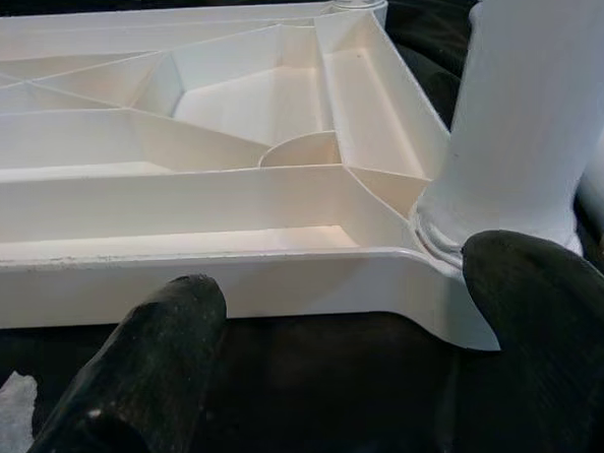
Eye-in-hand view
(1) What's the camera's distance to the spot at column 586, row 358? Report lengths in centimetres. Number only.
Solution: 6
(2) Is the spot at column 272, row 231 more in the foreground than the spot at column 217, row 296? Answer yes or no.
Solution: no
(3) Estimate, in the real 3D scene, the distance from the spot at column 123, row 337 to the spot at column 272, row 231. Report lengths in centimetres. Number only.
Solution: 11
(4) please estimate depth for the spot at column 441, row 395
Report lengths in centimetres. Number only.
Solution: 13
(5) How far away does the spot at column 519, row 286 sit from the point where this was shot? Report lengths in centimetres. Number only.
Solution: 8
(6) In this picture, how far from the camera is the spot at column 506, row 350? Report lengths in centimetres. Number only.
Solution: 8
